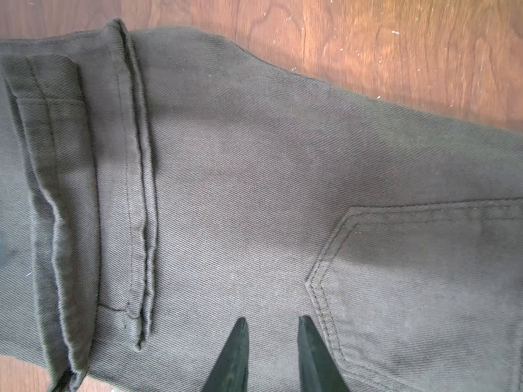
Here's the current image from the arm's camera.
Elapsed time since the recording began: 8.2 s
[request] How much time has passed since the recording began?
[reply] 8.2 seconds
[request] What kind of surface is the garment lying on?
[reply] A brown wooden surface
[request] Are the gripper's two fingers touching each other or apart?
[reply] The two fingers are apart, with a gap between them.
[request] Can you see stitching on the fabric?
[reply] Yes, you can.
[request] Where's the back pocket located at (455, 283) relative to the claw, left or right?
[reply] right
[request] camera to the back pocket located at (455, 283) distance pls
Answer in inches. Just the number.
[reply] 5.6
